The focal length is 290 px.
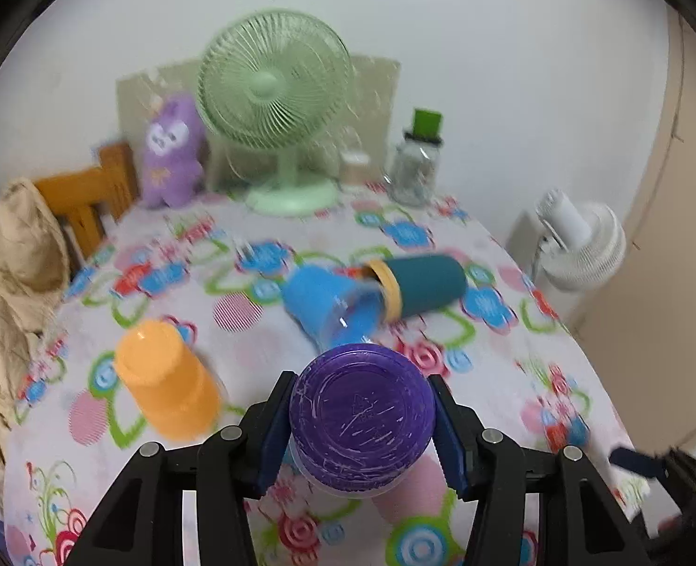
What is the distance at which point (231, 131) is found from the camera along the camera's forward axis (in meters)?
0.339

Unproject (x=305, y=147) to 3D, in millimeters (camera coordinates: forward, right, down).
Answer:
(552, -90, -283)

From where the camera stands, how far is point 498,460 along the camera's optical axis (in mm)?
56

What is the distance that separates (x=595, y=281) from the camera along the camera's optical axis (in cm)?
51.6

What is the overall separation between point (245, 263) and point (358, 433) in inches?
11.94

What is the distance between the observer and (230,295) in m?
0.303

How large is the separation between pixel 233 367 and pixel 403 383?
0.615 ft

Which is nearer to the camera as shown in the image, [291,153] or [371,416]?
[371,416]

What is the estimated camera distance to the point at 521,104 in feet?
1.700

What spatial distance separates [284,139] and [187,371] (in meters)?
0.328

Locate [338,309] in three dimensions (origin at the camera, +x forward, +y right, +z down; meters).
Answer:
(0.212, -0.007, 0.019)

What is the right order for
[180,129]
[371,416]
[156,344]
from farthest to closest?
[180,129] → [156,344] → [371,416]

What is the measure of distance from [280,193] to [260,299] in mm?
242

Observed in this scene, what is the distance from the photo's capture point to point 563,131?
56.0 centimetres

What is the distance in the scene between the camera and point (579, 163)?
24.73 inches

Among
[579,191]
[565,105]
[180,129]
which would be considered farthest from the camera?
[579,191]

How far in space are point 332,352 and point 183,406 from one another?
0.128 m

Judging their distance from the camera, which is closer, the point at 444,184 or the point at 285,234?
the point at 285,234

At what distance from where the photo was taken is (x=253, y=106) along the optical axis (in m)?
0.307

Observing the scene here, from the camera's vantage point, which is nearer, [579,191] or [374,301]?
[374,301]

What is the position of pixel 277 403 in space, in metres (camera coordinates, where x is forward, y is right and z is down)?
(0.088, -0.024, 0.040)

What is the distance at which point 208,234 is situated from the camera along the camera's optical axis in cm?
39.8

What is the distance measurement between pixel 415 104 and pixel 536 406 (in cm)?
58.4
